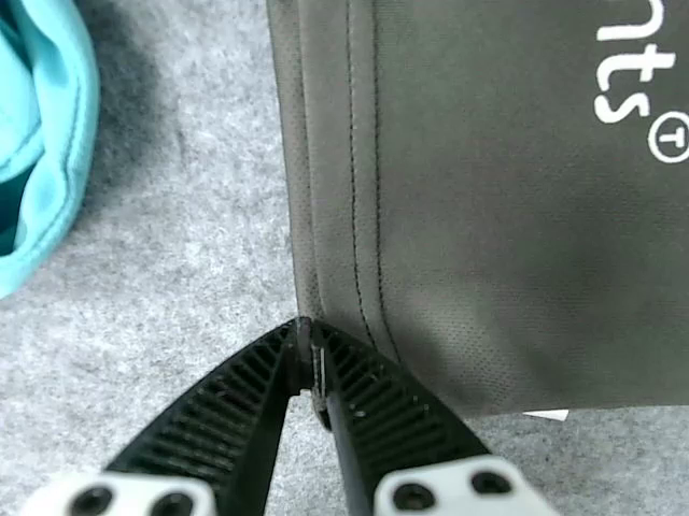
Pick the farther one: the teal shirt at 43,140 or pixel 25,333.
(A) the teal shirt at 43,140
(B) pixel 25,333
B
is pixel 424,304 behind pixel 563,415 depth-wise
(A) Yes
(B) No
B
How far back from the lens is pixel 95,367?
(A) 25 centimeters
(B) 15 centimeters
(C) 42 centimeters
B
